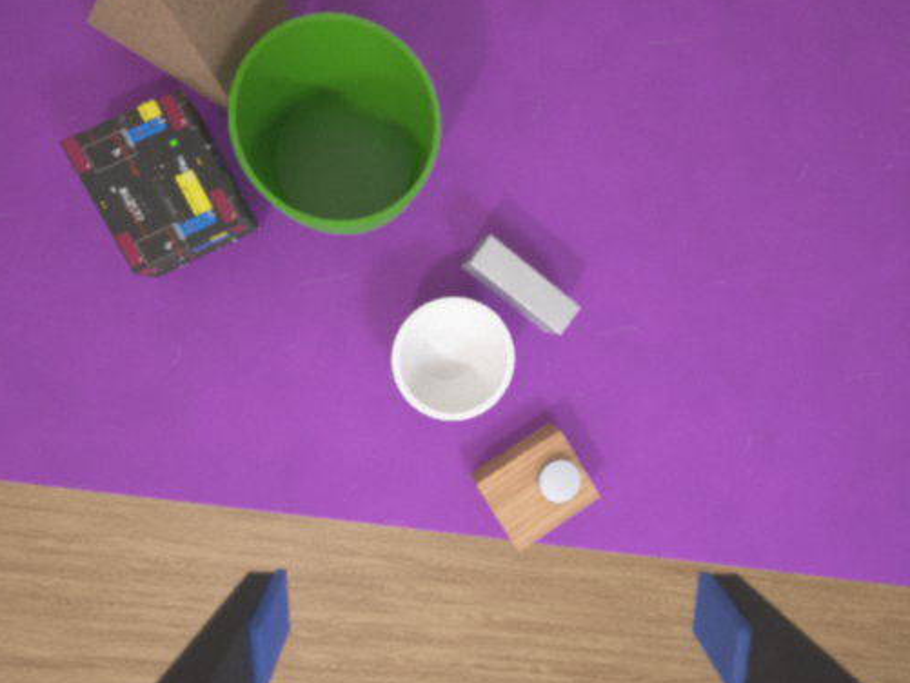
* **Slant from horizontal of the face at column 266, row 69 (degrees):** 88°
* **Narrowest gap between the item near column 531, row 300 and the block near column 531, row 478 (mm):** 68 mm
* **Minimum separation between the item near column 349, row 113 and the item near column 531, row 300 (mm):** 54 mm
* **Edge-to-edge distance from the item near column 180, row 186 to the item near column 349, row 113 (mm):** 18 mm
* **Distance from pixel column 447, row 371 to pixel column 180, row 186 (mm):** 209 mm
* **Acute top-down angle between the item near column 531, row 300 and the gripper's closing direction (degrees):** 37°
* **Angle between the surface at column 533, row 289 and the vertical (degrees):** 90°
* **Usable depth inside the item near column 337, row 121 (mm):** 83 mm
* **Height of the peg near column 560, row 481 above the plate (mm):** 7 mm
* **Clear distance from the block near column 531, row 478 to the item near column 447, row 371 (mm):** 48 mm
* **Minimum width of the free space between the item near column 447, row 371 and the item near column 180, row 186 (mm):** 114 mm
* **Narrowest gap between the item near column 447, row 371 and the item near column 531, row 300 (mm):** 17 mm
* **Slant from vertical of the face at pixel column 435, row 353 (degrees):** 90°
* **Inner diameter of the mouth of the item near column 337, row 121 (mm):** 105 mm
